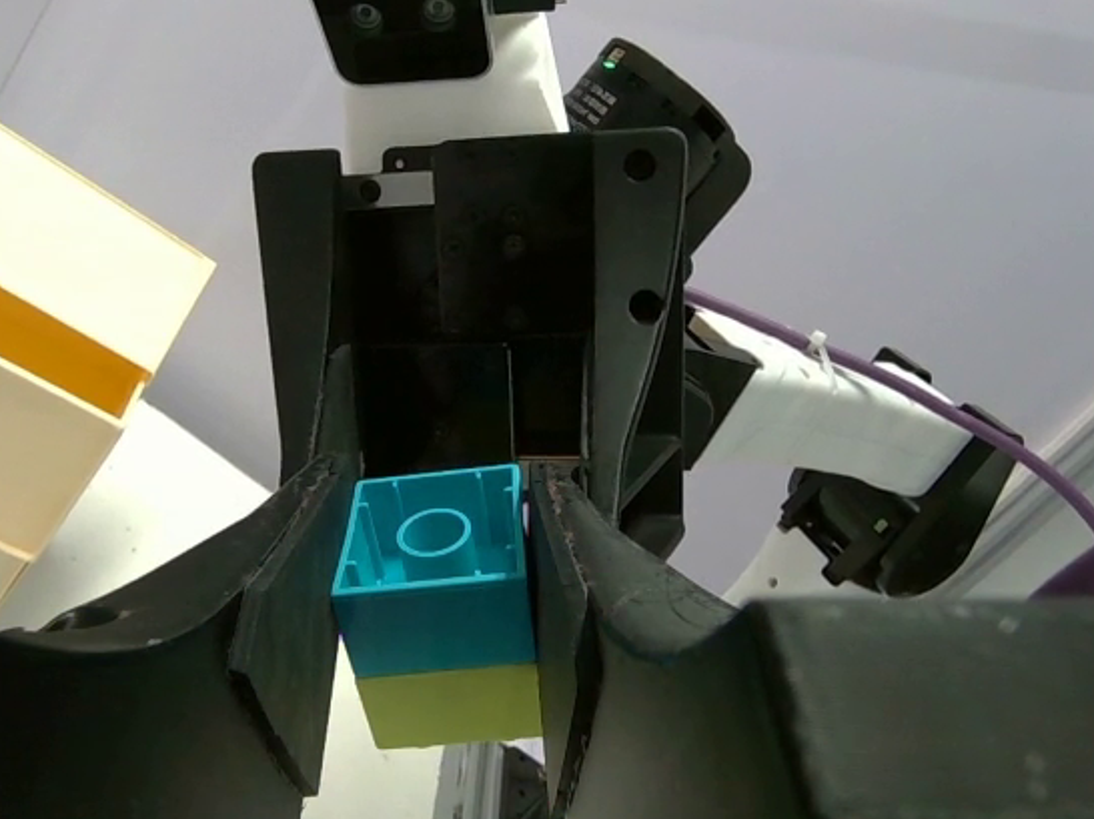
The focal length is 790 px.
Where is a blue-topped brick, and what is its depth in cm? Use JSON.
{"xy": [431, 579], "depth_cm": 12.8}
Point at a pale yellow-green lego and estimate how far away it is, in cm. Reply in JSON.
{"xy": [467, 705], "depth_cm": 13.4}
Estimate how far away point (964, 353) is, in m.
0.764
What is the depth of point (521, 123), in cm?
20.8
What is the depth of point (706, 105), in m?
0.255
